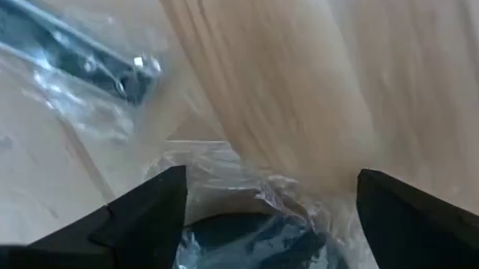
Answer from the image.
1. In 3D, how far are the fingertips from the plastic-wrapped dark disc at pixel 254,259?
I estimate 2.7 cm.
